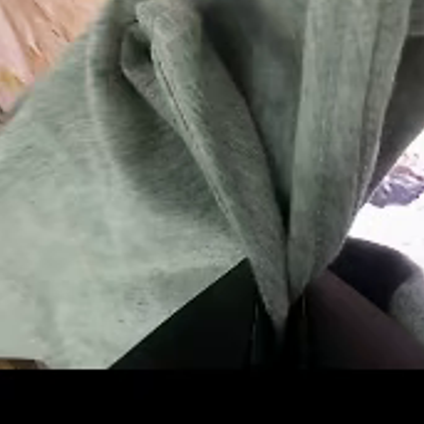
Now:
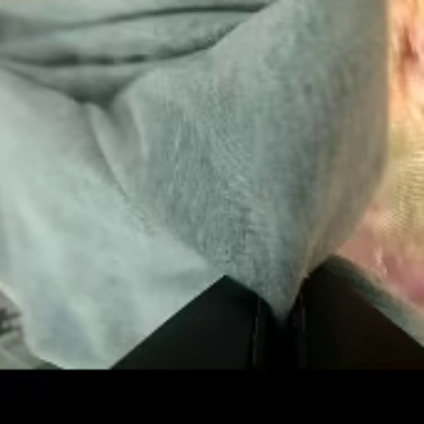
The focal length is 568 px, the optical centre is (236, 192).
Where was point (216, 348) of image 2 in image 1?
on the gripper
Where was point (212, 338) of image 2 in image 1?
on the gripper
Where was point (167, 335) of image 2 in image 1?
on the gripper
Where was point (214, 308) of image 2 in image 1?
on the gripper
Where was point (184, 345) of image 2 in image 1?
on the gripper
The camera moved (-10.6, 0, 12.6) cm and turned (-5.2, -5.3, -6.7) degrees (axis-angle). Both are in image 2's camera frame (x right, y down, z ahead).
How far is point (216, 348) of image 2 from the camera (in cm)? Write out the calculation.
Match in image 1: it moves with the camera, so can't triangulate
Depth ≈ 10.4 cm
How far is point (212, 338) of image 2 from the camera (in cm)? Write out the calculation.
Match in image 1: it moves with the camera, so can't triangulate
Depth ≈ 10.7 cm
